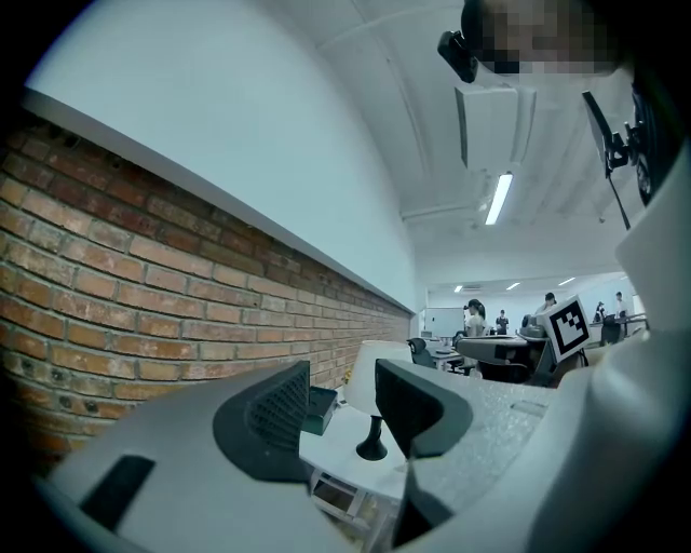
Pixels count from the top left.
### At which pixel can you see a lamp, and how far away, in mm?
(367,362), 410 millimetres

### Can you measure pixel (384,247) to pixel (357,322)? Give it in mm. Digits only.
699

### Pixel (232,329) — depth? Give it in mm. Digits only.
452

